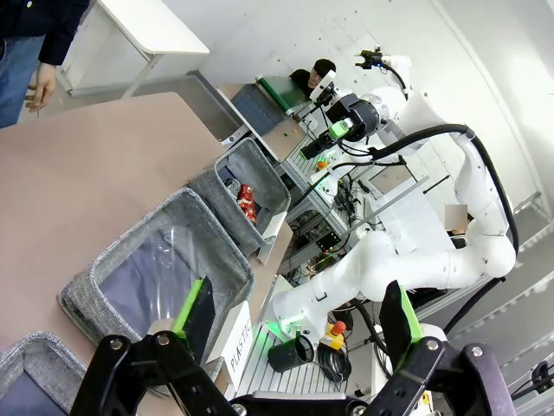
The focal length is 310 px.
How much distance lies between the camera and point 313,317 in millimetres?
880

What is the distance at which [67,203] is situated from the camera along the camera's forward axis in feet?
1.446

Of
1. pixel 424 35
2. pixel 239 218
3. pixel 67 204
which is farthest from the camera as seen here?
pixel 424 35

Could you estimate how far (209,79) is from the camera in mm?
3317

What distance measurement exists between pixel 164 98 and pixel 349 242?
4.938 ft

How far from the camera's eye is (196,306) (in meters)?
0.127

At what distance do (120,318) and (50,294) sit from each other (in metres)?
0.141

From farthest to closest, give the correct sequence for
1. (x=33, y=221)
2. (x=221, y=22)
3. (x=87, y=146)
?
(x=221, y=22) → (x=87, y=146) → (x=33, y=221)

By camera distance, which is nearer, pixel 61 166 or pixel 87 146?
pixel 61 166

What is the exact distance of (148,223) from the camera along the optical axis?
1.656 ft

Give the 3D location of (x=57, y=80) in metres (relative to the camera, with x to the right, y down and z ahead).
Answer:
(-1.496, -0.903, 1.635)

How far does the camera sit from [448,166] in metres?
2.908

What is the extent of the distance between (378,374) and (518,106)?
293.1cm

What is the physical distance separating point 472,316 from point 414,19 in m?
2.918

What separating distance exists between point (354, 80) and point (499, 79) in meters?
1.506

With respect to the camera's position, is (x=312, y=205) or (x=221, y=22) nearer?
(x=312, y=205)

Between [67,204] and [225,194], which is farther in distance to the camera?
[225,194]

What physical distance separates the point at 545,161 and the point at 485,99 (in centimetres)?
96.0

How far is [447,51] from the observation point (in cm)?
243.9

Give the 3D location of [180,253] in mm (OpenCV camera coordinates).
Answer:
(-183, 78, 576)

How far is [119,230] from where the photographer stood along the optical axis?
0.505m

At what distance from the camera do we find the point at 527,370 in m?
1.743

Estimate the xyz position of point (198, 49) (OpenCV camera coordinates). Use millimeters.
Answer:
(-377, -784, 1344)
